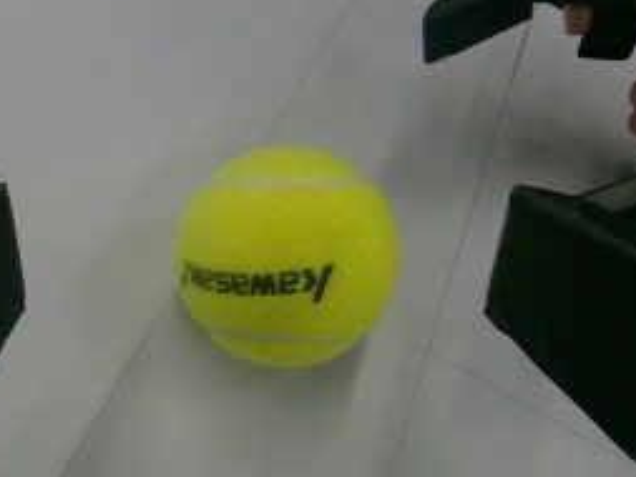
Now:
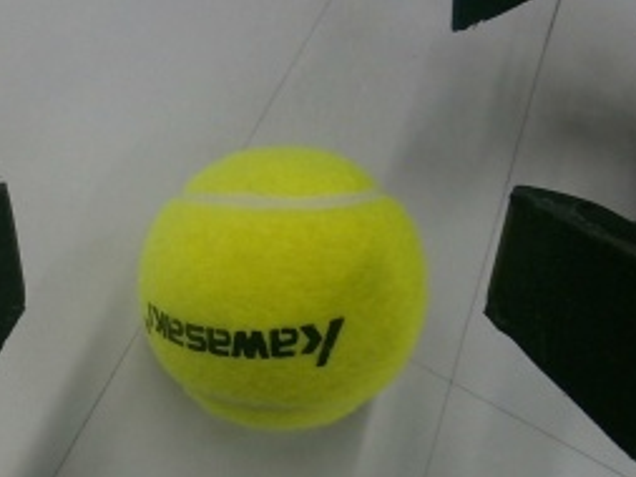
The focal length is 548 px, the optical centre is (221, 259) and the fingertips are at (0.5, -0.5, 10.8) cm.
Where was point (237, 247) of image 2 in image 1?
[254, 212]
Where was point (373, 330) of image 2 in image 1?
[356, 275]
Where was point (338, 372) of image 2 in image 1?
[329, 308]
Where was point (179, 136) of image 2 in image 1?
[201, 148]
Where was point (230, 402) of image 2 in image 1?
[246, 336]
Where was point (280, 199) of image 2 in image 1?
[286, 179]
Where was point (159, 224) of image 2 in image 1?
[193, 203]
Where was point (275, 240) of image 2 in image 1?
[283, 207]
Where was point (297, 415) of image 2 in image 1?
[299, 345]
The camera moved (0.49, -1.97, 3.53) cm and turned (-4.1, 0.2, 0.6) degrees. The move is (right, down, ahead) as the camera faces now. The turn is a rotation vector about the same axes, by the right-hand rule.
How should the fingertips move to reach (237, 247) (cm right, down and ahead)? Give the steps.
Match in image 1: (254, 212)
Lens distortion: small
Without the rotation = (254, 212) rotated by (4.1, -0.2, -0.6) degrees = (252, 172)
Disparity in y = 172 - 247 = -75 px
Pixels from centre = 172 - 259 = -87 px
Depth = (focal length · move down - pixels from centre · move ahead) / disparity = (548 · (-1.97) - (-87) · 3.53) / (-75) = (-1079.56 - (-307.11)) / (-75) = -772.45 / (-75) = 10.3 cm
Right of the camera = (x - centre x) · depth / focal length = (237 - 221) · 10.3 / 548 = 0.3 cm
Down from the camera = (y - centre y) · depth / focal length = (247 - 259) · 10.3 / 548 = -0.2 cm
Offset = (right, down, depth) - fingertips = (0.3, -0.2, 10.3) - (0.5, -0.5, 10.8) = (-0.2, 0.3, -0.5) cm
Would closing now pinch that exact spot? yes
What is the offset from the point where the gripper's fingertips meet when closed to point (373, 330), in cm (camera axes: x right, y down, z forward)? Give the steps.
Match in image 1: (356, 275)
Lens distortion: small
Without the rotation = (356, 275) rotated by (4.1, -0.2, -0.6) degrees = (354, 234)
Disparity in y = 234 - 330 = -96 px
Pixels from centre = 234 - 259 = -25 px
Depth = (focal length · move down - pixels from centre · move ahead) / disparity = (548 · (-1.97) - (-25) · 3.53) / (-96) = (-1079.56 - (-88.25)) / (-96) = -991.31 / (-96) = 10.3 cm
Right of the camera = (x - centre x) · depth / focal length = (373 - 221) · 10.3 / 548 = 2.9 cm
Down from the camera = (y - centre y) · depth / focal length = (330 - 259) · 10.3 / 548 = 1.3 cm
Offset = (right, down, depth) - fingertips = (2.9, 1.3, 10.3) - (0.5, -0.5, 10.8) = (2.4, 1.8, -0.5) cm
Would closing now pinch that exact spot? maybe
